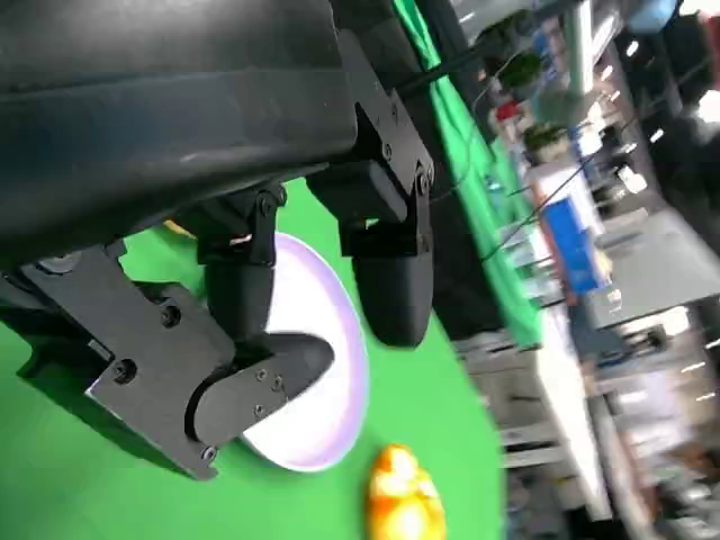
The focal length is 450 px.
How far is the surface at <480, 307> from me, looking through this camera, in m?
Answer:
1.057
What's the straight distance from the surface at <203, 485> over to the surface at <403, 422>, in m?
Answer:
0.286
If you measured from the camera, would the surface at <522, 228> or the surface at <403, 422> be closer?
Answer:
surface at <403, 422>
depth check: the surface at <452, 108> vs the surface at <203, 485>, which is farther
Answer:
surface at <452, 108>
What is the depth value of the surface at <326, 421>, in m?
Answer:
0.387
